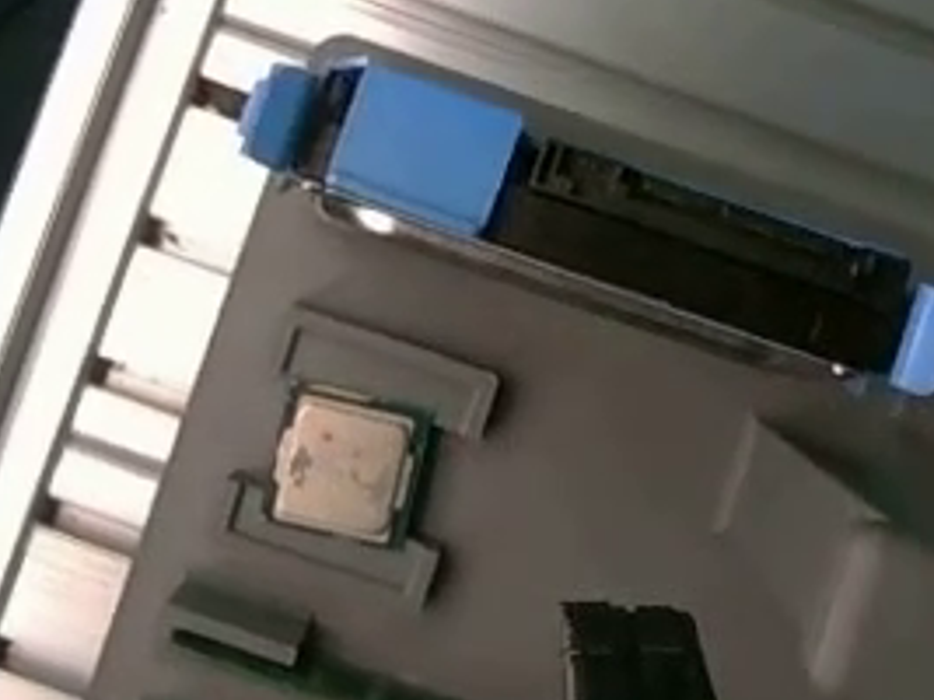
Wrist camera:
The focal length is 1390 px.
range to the small square chip (mm): 351
width of the small square chip (mm): 35
farther from viewpoint the grey tray vs the disk: grey tray
